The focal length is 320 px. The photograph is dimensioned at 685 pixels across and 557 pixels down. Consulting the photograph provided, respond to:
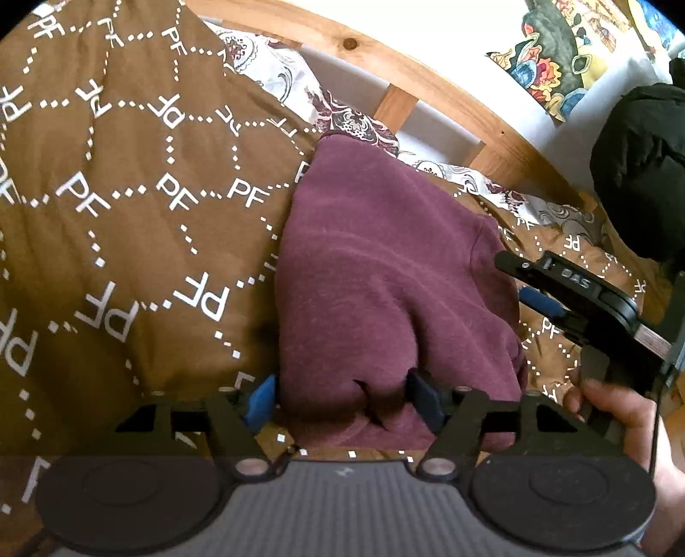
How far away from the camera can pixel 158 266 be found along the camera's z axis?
0.167 meters

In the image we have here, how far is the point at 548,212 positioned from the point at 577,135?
10.03 inches

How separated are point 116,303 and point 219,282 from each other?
0.072m

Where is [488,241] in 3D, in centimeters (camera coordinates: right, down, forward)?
(14.1, -5.4, 28.8)

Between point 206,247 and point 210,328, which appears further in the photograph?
point 206,247

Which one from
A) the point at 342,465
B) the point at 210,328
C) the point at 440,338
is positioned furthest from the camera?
the point at 210,328

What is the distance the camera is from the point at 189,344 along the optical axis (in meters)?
0.164

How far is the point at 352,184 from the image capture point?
0.249 meters

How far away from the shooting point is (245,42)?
0.898 ft

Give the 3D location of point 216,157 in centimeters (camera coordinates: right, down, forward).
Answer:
(-10.8, -11.6, 23.1)

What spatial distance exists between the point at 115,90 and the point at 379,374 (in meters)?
0.255

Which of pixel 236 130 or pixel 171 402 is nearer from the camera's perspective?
pixel 171 402

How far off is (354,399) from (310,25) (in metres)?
0.447

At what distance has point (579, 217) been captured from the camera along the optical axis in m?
0.449

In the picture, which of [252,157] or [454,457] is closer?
[454,457]

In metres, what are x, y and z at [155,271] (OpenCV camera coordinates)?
(-0.113, -0.015, 0.164)

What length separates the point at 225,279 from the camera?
0.198 m

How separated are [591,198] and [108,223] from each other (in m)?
0.840

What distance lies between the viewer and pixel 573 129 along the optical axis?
48.0 cm

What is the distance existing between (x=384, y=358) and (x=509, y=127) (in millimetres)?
509

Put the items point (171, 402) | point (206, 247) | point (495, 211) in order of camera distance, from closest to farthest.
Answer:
point (171, 402)
point (206, 247)
point (495, 211)

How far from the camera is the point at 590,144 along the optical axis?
1.641 ft

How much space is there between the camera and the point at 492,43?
0.369 m
